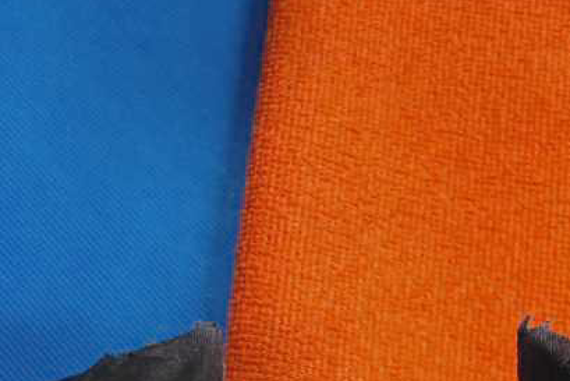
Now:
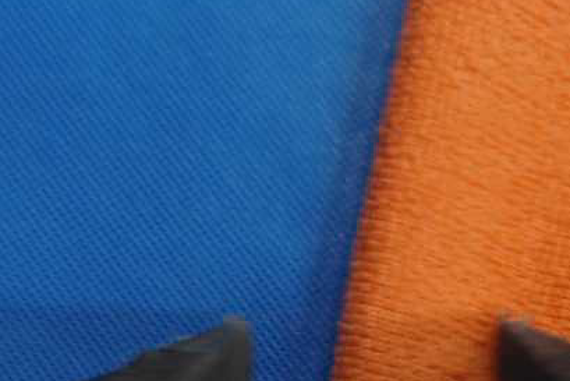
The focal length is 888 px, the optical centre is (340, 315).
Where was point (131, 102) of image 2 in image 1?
[49, 252]
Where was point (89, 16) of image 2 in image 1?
[18, 197]
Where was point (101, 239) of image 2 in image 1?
[31, 347]
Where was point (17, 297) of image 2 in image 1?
out of view
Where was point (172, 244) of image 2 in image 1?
[81, 346]
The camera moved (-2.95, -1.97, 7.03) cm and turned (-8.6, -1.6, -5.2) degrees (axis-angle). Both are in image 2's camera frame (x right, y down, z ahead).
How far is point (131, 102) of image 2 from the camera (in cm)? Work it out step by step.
In image 1: (49, 252)
Lens distortion: small
With the camera's turn undone = (49, 252) rotated by (8.6, 1.6, 5.2) degrees = (83, 91)
Disparity in x = 83 - 131 = -48 px
Pixels from centre = 83 - 340 = -257 px
Depth = (focal length * move right - pixels from centre * move ahead) / disparity = (888 * (-2.95) - (-257) * 7.03) / (-48) = (-2619.6 - (-1806.71)) / (-48) = -812.89 / (-48) = 16.9 cm
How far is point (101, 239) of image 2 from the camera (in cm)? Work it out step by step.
In image 1: (31, 347)
Lens distortion: small
With the camera's turn undone = (31, 347) rotated by (8.6, 1.6, 5.2) degrees = (61, 187)
Disparity in y = 187 - 239 = -52 px
Pixels from centre = 187 - 315 = -128 px
Depth = (focal length * move down - pixels from centre * move ahead) / disparity = (888 * (-1.97) - (-128) * 7.03) / (-52) = (-1749.36 - (-899.84)) / (-52) = -849.52 / (-52) = 16.3 cm
